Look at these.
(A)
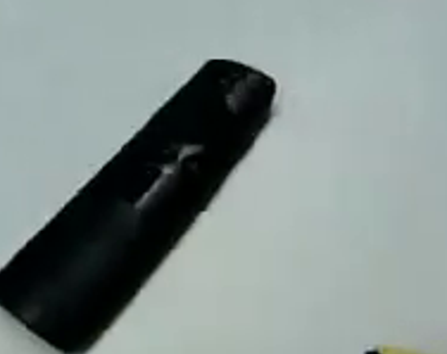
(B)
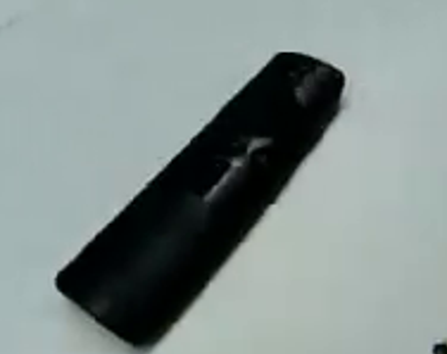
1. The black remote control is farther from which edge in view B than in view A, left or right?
left
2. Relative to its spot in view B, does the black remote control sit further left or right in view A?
left
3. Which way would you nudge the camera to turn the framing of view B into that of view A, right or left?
right
